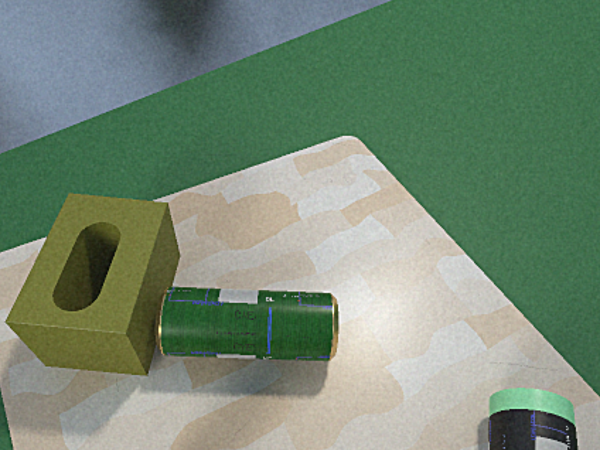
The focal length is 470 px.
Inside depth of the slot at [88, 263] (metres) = 0.061
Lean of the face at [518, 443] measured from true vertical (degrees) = 49
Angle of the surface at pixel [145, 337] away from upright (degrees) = 0
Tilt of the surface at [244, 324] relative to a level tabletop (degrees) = 30
